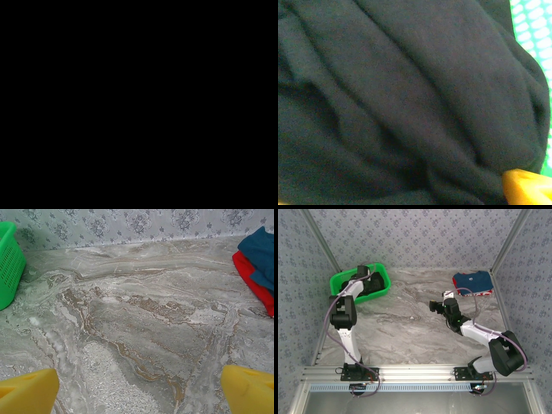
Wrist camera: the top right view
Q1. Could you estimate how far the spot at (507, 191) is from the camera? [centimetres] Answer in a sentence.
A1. Measured from the camera, the spot at (507, 191) is 7.3 centimetres away.

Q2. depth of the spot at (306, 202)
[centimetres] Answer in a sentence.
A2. Along the camera's viewing axis, the spot at (306, 202) is 6.0 centimetres out.

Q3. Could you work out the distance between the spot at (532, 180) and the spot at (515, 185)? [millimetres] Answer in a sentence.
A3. From the spot at (532, 180) to the spot at (515, 185) it is 9 millimetres.

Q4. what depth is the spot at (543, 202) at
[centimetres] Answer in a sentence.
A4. The spot at (543, 202) lies at roughly 5.8 centimetres from the camera.

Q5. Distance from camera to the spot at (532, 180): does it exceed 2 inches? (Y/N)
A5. Y.

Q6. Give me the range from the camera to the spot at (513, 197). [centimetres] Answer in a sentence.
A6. Measured from the camera, the spot at (513, 197) is 6.8 centimetres away.

